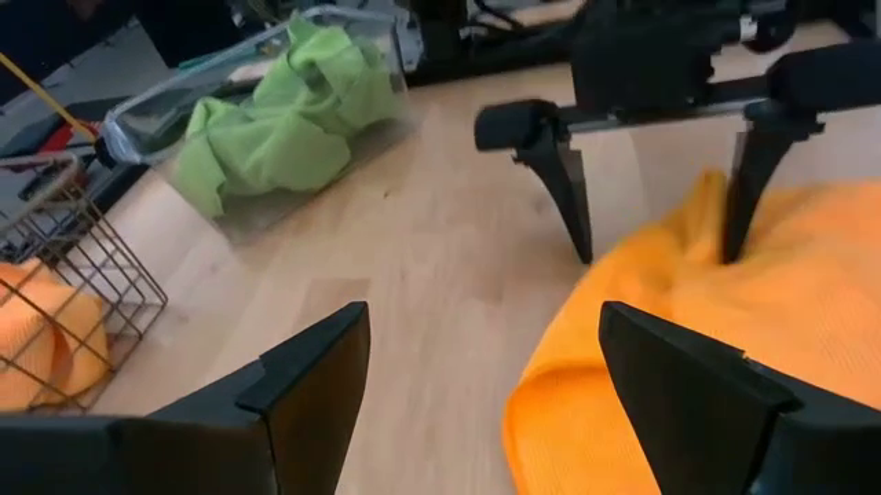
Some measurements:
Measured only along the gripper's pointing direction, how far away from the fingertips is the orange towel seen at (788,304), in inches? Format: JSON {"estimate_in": 3}
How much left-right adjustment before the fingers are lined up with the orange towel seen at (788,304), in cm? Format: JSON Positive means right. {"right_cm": 14}
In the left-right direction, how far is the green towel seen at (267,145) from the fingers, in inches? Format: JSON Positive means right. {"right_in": -6}
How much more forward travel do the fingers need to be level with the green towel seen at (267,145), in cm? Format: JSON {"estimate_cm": 28}
